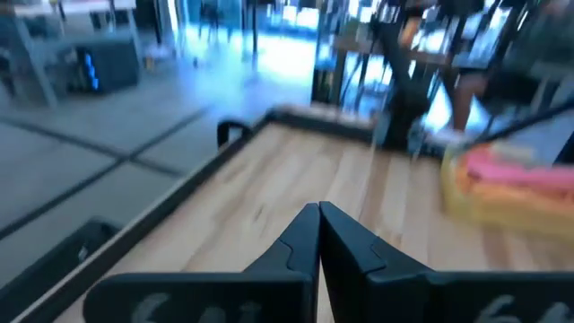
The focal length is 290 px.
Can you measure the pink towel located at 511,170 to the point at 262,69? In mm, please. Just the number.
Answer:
3982
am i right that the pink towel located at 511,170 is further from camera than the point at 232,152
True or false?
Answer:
false
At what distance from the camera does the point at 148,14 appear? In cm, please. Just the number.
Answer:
415.7
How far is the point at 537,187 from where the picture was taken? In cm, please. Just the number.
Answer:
52.9
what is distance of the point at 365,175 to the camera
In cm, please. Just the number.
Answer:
66.3
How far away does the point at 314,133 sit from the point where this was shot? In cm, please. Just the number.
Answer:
82.3
